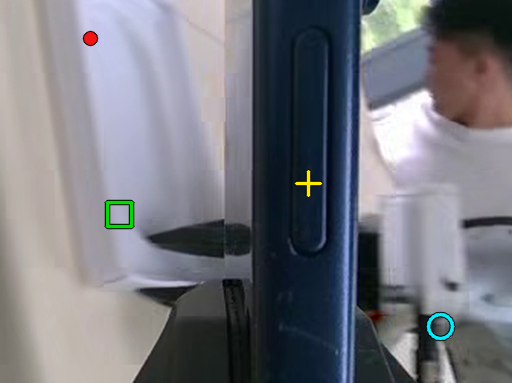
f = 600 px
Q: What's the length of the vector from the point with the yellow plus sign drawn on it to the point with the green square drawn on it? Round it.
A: approx 21 cm
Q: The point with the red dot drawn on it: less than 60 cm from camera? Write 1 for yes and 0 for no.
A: 1
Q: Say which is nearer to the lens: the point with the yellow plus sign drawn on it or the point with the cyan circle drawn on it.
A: The point with the yellow plus sign drawn on it is in front.
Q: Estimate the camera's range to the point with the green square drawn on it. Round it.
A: 26 cm or so.
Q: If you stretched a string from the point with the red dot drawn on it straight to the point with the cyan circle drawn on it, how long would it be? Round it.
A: ~20 cm
